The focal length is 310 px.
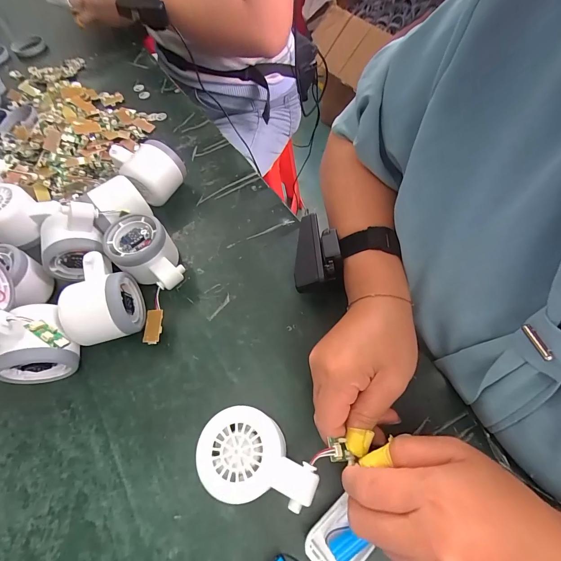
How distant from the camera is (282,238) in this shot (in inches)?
14.08

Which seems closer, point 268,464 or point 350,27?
point 268,464

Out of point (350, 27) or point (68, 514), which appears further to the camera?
point (350, 27)

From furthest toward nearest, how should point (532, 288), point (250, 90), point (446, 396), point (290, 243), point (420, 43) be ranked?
point (250, 90), point (290, 243), point (446, 396), point (420, 43), point (532, 288)

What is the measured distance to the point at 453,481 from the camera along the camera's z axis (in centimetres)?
17.2

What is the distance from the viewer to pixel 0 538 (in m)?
0.24

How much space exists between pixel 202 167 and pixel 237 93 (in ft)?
1.15

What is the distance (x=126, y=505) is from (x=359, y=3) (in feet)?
5.76

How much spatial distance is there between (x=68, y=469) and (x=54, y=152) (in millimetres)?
377

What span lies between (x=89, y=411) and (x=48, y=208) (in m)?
0.23

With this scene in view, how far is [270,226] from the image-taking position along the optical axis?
1.190 ft

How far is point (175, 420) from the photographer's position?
27.2 centimetres

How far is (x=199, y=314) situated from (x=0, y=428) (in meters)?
0.20

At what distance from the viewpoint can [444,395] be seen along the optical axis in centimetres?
26.8

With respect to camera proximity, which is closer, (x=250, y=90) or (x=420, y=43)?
(x=420, y=43)

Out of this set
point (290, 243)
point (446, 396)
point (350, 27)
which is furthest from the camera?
point (350, 27)

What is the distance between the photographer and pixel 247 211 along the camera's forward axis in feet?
1.24

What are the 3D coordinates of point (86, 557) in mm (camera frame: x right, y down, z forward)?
(-142, 203, 228)

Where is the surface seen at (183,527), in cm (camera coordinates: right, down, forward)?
(-7.3, 18.6, 23.5)

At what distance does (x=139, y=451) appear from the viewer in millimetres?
261

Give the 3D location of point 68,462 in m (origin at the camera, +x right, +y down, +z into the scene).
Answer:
(-0.177, 0.151, 0.259)

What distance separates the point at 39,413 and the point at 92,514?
0.10 meters

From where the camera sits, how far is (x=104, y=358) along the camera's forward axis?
0.30 meters
